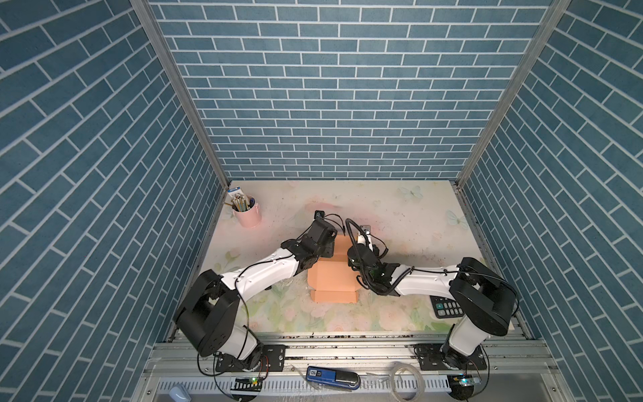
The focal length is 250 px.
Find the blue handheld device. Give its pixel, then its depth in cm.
(316, 375), 69.2 cm
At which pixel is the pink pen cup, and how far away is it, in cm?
(252, 217), 104.2 cm
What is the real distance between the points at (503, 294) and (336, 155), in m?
0.842
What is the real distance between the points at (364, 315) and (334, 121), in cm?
74.4
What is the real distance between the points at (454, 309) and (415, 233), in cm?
31.9
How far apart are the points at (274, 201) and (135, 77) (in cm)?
64.6
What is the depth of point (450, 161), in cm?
118.4
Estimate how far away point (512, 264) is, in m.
0.920
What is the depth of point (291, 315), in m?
0.838
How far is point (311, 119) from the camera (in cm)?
100.5
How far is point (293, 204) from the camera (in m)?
1.152
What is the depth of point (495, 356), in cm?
76.8
